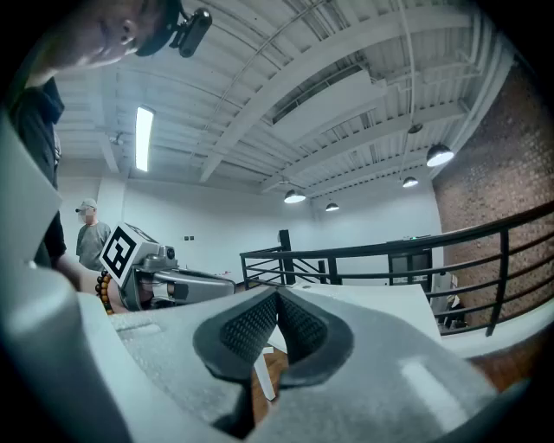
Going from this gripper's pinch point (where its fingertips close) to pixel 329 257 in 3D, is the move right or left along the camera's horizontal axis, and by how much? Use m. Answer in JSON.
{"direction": "right", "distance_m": 0.450}

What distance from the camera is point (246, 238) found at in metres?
3.632

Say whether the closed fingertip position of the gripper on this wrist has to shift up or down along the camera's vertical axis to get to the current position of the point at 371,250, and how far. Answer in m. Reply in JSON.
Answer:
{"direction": "down", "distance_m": 0.149}

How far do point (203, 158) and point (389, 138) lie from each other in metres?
4.524

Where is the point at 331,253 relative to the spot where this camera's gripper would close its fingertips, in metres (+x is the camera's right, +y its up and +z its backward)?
(0.466, -0.203, -0.961)

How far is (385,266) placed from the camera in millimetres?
4496

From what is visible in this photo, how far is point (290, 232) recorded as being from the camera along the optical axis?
5047mm

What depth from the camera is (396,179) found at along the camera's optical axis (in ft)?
14.594

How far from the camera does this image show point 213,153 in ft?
7.345

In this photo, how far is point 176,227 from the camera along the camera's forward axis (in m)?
2.407

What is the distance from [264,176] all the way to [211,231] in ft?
7.268

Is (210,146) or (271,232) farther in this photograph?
(271,232)

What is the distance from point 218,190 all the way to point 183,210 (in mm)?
1058

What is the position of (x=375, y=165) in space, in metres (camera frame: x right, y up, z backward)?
(3.242, 1.939, -3.610)

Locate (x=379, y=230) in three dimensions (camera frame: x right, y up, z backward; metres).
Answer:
(4.448, -0.317, -4.946)

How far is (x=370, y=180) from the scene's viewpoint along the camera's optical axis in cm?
514.4

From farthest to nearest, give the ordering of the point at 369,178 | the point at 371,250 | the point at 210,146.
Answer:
the point at 369,178 → the point at 210,146 → the point at 371,250

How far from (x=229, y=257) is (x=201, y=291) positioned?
11.001 ft

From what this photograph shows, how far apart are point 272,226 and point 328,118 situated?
344.2cm

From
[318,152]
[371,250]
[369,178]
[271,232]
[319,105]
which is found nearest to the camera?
[371,250]

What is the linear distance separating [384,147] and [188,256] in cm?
569.4

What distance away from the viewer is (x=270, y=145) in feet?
8.516

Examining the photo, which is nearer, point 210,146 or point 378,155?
point 210,146

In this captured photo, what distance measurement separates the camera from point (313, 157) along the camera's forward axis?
294.3 centimetres

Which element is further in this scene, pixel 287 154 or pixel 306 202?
pixel 306 202

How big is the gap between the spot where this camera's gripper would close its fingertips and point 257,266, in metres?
3.590

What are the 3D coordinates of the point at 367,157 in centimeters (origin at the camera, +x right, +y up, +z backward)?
(272.0, 200.8, -332.3)
